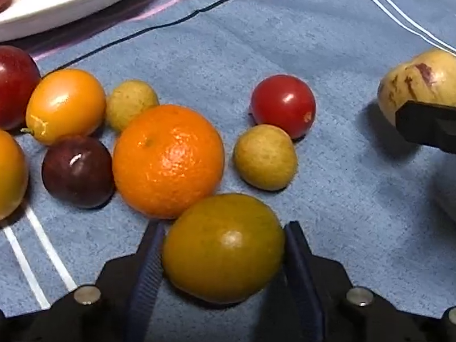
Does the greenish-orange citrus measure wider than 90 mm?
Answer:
no
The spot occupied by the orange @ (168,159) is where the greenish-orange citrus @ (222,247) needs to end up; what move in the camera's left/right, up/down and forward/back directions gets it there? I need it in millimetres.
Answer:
19 mm left, 25 mm up, 21 mm forward
